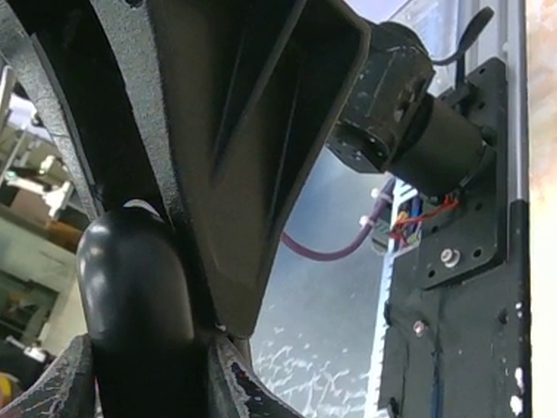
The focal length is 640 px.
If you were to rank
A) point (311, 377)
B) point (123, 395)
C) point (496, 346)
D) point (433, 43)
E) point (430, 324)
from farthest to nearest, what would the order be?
point (433, 43), point (311, 377), point (430, 324), point (496, 346), point (123, 395)

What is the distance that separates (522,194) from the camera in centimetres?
46.0

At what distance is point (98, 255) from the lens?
0.424 feet

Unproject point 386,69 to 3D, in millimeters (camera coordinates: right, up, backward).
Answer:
(67, 89, -437)

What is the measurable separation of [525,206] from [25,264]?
16.839 feet

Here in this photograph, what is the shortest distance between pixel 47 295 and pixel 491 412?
17.215 feet

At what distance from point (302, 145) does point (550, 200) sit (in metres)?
0.324

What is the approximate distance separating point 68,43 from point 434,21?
597 mm

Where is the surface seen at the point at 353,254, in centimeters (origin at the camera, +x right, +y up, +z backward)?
(6.6, -4.2, -59.3)

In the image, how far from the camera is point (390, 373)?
0.467 metres

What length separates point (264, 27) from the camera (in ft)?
0.478

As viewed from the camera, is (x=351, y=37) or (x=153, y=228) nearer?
(x=153, y=228)

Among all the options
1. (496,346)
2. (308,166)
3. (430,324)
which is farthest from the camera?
(430,324)

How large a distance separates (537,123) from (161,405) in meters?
0.421

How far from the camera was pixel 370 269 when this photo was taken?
1.840 ft

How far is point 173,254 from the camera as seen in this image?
0.433 feet

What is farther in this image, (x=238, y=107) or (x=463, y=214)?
(x=463, y=214)

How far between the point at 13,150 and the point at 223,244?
141.50 inches

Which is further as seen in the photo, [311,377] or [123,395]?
[311,377]

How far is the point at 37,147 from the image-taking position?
3483 mm

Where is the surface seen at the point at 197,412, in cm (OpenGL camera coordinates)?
(-1.8, -4.4, -13.4)

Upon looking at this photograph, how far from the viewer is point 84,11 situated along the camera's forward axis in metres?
0.152

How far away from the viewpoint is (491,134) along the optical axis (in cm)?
50.2
